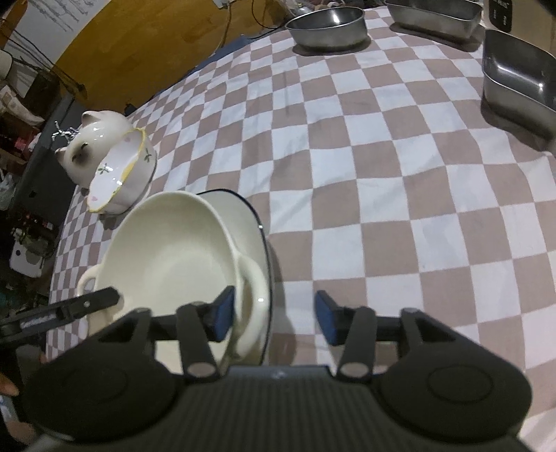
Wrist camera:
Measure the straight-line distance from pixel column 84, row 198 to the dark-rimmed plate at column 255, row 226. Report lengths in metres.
0.50 m
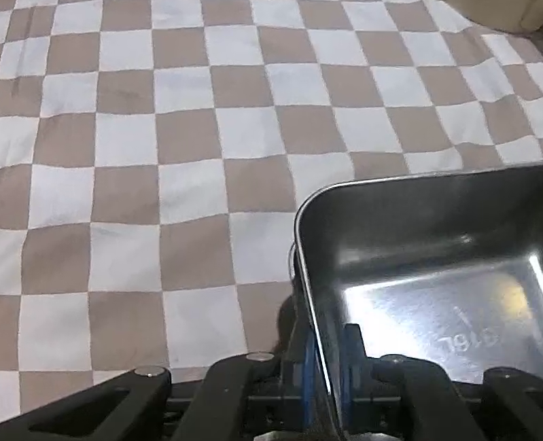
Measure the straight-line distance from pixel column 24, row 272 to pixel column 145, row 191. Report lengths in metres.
0.08 m
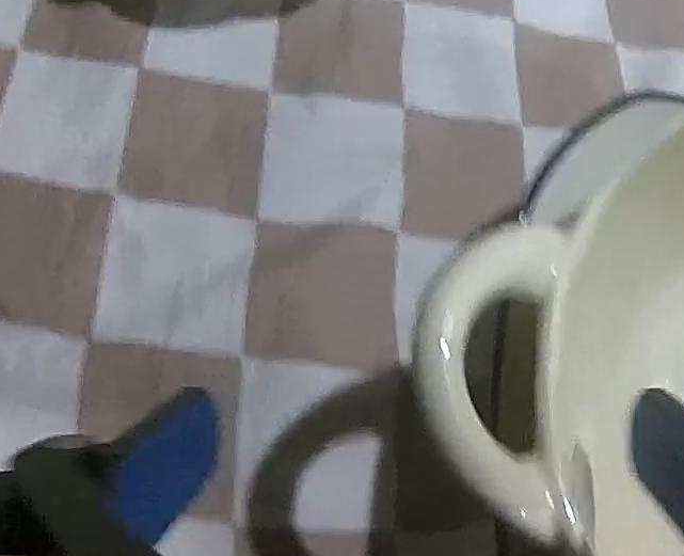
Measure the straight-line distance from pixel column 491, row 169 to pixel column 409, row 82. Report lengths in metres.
0.04 m
